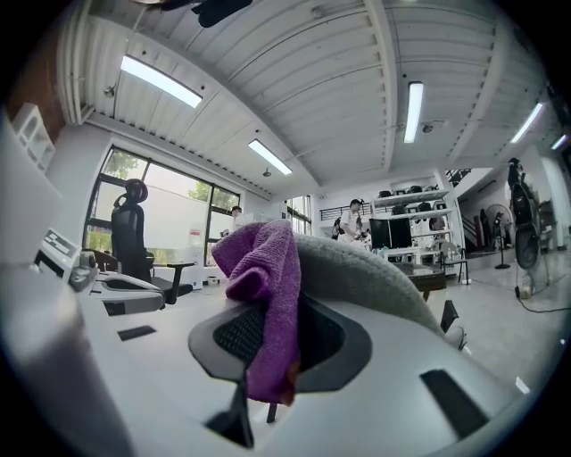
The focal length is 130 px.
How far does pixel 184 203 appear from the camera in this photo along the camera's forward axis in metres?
2.895

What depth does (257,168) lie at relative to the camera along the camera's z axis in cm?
341.9

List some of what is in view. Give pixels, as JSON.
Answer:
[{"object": "cloth", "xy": [260, 276]}]

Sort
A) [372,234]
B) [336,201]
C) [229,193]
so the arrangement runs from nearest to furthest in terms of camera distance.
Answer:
[372,234], [229,193], [336,201]

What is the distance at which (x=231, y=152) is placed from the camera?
2736 millimetres

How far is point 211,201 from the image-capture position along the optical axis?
3419mm

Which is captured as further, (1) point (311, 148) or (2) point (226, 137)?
(1) point (311, 148)

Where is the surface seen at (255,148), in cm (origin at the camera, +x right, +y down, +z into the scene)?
(-53.3, -138.0, 218.8)

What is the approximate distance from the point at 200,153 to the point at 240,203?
6.181 ft

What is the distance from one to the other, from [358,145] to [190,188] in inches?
163.67

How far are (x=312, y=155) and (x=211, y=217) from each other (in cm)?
303.1

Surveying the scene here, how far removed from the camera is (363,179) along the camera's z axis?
3434 millimetres

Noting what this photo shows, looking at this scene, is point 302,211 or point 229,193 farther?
point 302,211

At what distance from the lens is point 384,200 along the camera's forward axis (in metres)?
2.655

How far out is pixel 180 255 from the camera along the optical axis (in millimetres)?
2673

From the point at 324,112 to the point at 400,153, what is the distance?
7.337ft

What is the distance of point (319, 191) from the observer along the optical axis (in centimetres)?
411.7

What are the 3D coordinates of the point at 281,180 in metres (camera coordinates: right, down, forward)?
(-0.127, -1.414, 4.090)
